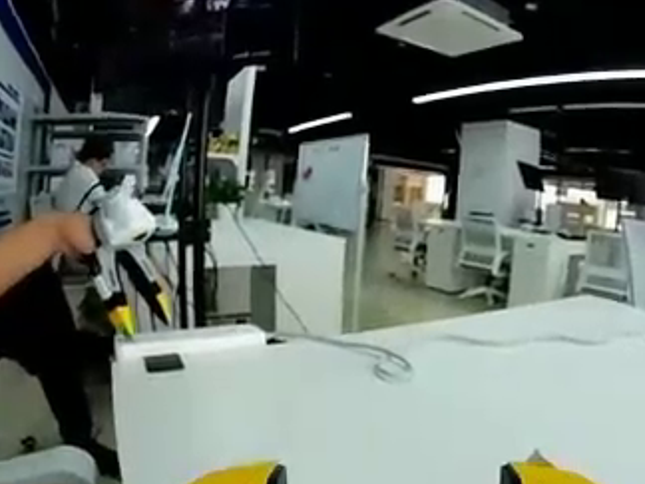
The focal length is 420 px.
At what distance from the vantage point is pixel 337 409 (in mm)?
412

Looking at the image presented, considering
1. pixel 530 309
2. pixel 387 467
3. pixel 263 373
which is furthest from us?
pixel 530 309

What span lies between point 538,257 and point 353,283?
185.9cm

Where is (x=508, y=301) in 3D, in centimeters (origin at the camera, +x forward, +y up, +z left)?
(358.7, -54.4, -171.4)

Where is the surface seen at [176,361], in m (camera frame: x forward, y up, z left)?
(0.506, -0.149, 0.194)

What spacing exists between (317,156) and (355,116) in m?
2.423

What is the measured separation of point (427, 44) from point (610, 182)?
7.452 feet

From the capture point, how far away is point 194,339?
0.560 m

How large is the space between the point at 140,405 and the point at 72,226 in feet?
0.954

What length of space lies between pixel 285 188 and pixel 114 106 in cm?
450.4

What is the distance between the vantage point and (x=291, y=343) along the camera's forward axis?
60.8 cm

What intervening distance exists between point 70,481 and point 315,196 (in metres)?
2.673

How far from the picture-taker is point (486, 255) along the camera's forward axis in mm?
3759

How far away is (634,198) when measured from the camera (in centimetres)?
325.4

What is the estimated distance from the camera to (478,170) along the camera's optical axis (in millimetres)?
5065

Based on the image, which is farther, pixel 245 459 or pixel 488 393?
pixel 488 393

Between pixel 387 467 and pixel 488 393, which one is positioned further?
pixel 488 393

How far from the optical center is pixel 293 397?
1.435ft

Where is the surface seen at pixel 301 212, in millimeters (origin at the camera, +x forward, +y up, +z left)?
(3158, 225, 160)

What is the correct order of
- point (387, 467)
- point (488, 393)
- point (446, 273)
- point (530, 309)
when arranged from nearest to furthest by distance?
point (387, 467) → point (488, 393) → point (530, 309) → point (446, 273)

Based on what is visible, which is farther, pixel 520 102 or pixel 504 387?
pixel 520 102

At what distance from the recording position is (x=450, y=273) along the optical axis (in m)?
4.229

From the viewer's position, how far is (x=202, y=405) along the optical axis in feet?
1.326
